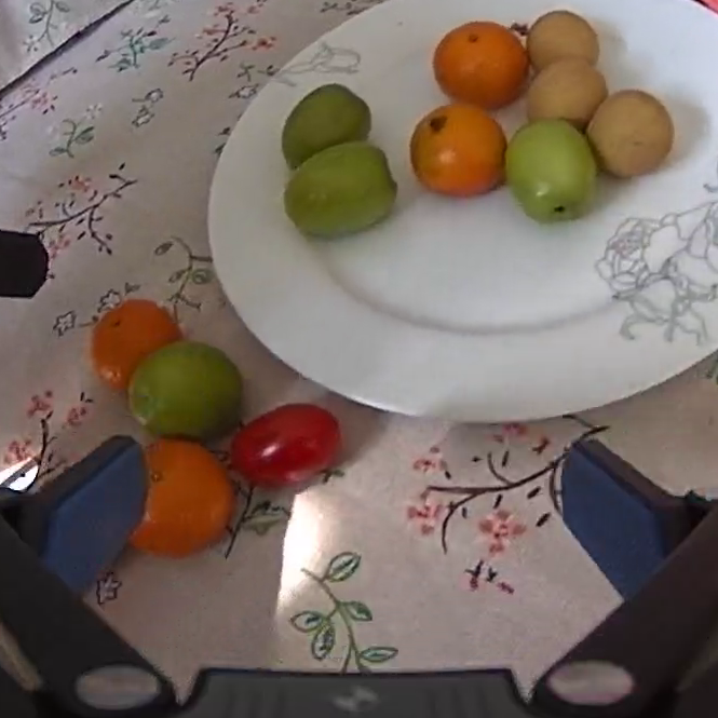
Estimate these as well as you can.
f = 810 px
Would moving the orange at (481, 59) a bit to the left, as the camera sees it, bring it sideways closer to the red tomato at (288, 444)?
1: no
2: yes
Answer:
2
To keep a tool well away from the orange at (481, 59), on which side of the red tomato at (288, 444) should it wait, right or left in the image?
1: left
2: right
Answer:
1
